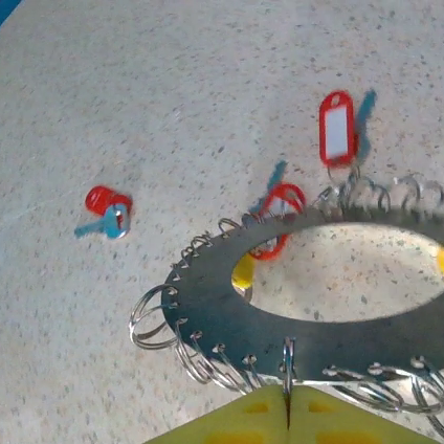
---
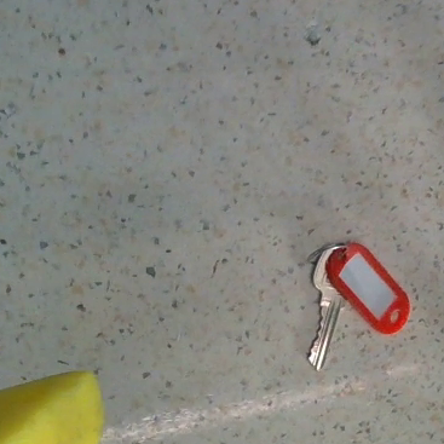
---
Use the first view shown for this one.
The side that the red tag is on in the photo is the right.
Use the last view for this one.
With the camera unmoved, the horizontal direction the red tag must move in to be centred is left.
